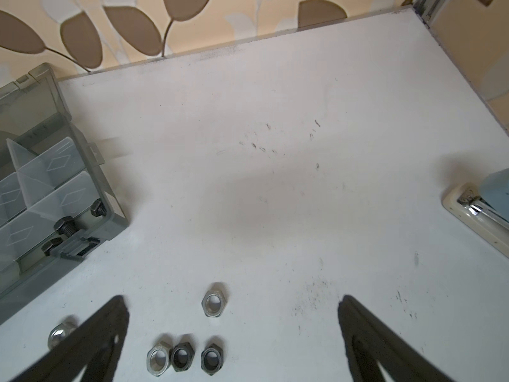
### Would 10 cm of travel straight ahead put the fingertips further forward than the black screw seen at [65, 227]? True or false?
False.

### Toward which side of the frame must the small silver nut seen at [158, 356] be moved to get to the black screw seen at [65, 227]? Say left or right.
left

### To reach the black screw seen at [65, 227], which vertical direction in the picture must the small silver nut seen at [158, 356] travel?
up

